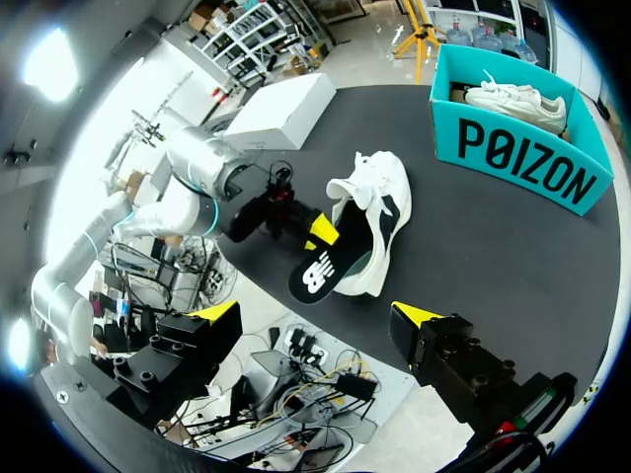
How far is the spot at pixel (265,305) from me, looking through this camera?
Answer: 55.4in
does the spot at pixel (274,265) sit closer to the lens than the spot at pixel (359,375) does
Yes or no?
Answer: yes
Please estimate how far the spot at pixel (359,375) lies from the spot at pixel (265,305).
Answer: 32.4in
